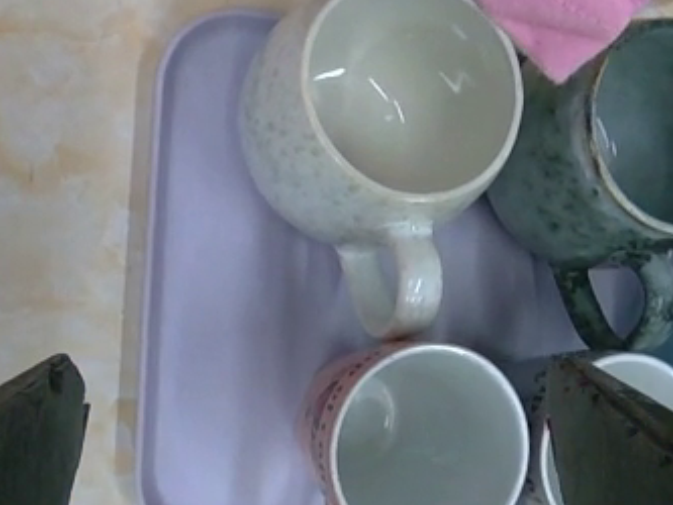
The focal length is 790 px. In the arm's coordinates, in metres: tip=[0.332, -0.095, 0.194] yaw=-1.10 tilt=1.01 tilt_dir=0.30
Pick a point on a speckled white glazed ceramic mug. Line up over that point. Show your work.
Speckled white glazed ceramic mug: at (378, 118)
Going straight down, the gripper lands at: (212, 372)
Gap right in the image ≈ 0.067 m
Gap up in the image ≈ 0.106 m
Image right, in the arm's axes = (cos(yaw), sin(yaw)) = (cos(-1.10), sin(-1.10)) = (0.454, -0.891)
Image up, in the arm's axes = (-sin(yaw), cos(yaw)) = (0.891, 0.454)
Move = gap right × image right + gap up × image up = 0.067 × (0.454, -0.891) + 0.106 × (0.891, 0.454) = (0.125, -0.012) m
New position = tip + move = (0.332, -0.095) + (0.125, -0.012) = (0.457, -0.107) m
Distance to move = √(0.125² + (-0.012)²) = 0.126 m
Lined up to begin with (within 0.02 m)? 0.126 ≥ 0.02, so no
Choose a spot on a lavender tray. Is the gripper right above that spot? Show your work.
Lavender tray: at (249, 310)
Going straight down, the gripper lands at: (212, 372)
Gap right in the image ≈ 0.015 m
Gap up in the image ≈ 0.025 m
Image right, in the arm's axes = (cos(yaw), sin(yaw)) = (cos(-1.10), sin(-1.10)) = (0.454, -0.891)
Image up, in the arm's axes = (-sin(yaw), cos(yaw)) = (0.891, 0.454)
Move = gap right × image right + gap up × image up = 0.015 × (0.454, -0.891) + 0.025 × (0.891, 0.454) = (0.029, -0.002) m
New position = tip + move = (0.332, -0.095) + (0.029, -0.002) = (0.361, -0.097) m
Distance to move = √(0.029² + (-0.002)²) = 0.029 m
Lined up (within 0.02 m)? 0.029 ≥ 0.02, so no
